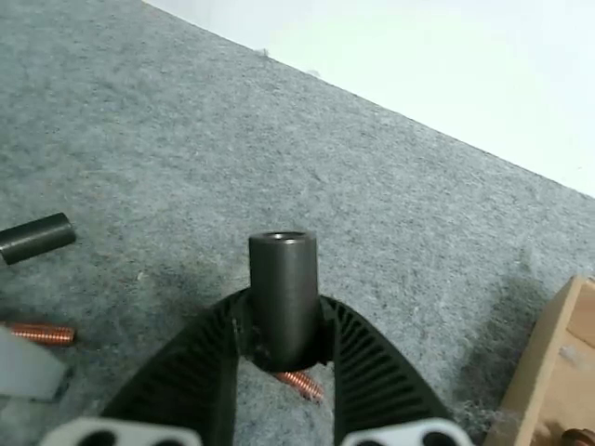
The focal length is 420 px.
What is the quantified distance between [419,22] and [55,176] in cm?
32.6

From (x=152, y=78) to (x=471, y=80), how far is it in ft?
0.953

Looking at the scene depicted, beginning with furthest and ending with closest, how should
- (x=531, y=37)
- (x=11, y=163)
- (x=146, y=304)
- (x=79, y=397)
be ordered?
1. (x=531, y=37)
2. (x=11, y=163)
3. (x=146, y=304)
4. (x=79, y=397)

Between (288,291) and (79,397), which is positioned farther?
(79,397)

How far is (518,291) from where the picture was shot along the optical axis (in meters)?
0.287

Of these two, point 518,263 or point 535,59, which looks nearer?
point 518,263

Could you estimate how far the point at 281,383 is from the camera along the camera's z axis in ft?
0.661

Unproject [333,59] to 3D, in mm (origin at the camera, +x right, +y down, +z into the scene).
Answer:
(26, -170, 436)

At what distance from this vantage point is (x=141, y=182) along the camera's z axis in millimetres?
275

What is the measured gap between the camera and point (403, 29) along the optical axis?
15.49 inches

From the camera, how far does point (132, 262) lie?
0.752ft

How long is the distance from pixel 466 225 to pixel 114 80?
1.022 ft

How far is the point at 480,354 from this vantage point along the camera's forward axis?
241 millimetres

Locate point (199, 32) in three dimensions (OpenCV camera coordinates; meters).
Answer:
(-0.119, -0.208, 0.459)

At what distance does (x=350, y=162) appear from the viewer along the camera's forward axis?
351mm

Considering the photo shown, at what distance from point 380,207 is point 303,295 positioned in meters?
0.207

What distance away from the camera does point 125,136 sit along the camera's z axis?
305 millimetres

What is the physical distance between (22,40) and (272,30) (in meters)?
0.231

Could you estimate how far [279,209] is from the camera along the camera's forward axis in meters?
0.288

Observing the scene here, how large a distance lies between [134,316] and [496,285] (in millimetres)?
228

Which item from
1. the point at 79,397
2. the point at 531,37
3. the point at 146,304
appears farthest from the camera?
the point at 531,37

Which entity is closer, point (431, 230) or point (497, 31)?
point (431, 230)

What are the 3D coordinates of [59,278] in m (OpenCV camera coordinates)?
(-0.126, 0.028, 0.213)
